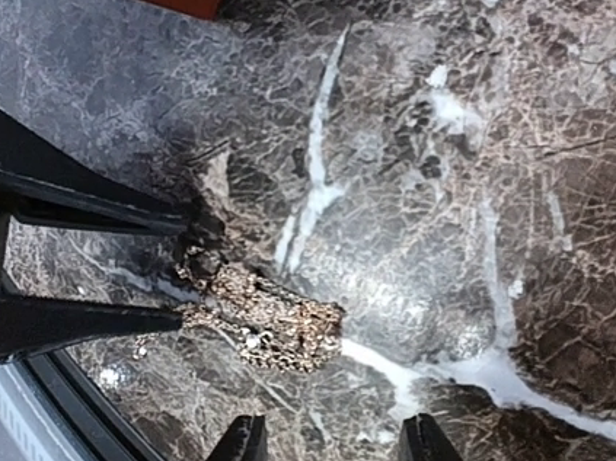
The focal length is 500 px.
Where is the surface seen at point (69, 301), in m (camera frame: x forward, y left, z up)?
(0.130, 0.068, -0.021)

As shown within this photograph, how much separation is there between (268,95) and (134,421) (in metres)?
0.154

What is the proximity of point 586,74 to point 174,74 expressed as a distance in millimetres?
136

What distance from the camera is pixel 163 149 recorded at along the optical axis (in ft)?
0.578

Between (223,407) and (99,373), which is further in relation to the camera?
(99,373)

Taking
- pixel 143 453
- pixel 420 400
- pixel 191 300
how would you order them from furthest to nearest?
pixel 143 453 > pixel 191 300 > pixel 420 400

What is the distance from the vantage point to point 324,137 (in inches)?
5.39

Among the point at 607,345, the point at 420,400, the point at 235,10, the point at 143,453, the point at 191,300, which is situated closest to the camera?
the point at 607,345

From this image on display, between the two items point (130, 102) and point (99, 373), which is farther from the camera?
point (99, 373)

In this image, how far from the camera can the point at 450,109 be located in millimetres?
116

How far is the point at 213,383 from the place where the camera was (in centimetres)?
17.1

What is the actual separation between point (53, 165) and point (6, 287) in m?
0.193

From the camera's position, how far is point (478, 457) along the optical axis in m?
0.118

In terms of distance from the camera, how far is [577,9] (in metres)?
0.095

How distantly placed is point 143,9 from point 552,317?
0.181 metres

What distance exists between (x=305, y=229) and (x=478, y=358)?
0.060m

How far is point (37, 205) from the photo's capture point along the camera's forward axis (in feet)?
0.528

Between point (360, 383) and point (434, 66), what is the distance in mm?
88

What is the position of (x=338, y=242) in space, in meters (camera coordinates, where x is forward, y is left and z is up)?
(0.137, -0.008, -0.003)

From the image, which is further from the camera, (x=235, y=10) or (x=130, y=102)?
(x=130, y=102)

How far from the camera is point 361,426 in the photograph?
13.8 centimetres

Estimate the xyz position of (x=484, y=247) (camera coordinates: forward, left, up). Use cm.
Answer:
(11.4, -4.2, -0.5)

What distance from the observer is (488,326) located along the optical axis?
115mm
